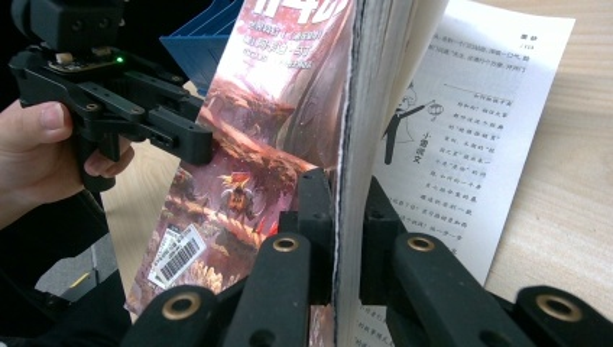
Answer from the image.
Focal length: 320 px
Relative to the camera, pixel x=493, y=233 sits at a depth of 16 cm.
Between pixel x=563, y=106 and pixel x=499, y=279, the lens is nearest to pixel x=499, y=279.
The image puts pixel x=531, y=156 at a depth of 18 cm.
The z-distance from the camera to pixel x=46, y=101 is 19 cm.
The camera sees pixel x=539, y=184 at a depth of 17 cm.
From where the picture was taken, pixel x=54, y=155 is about 22 cm away.
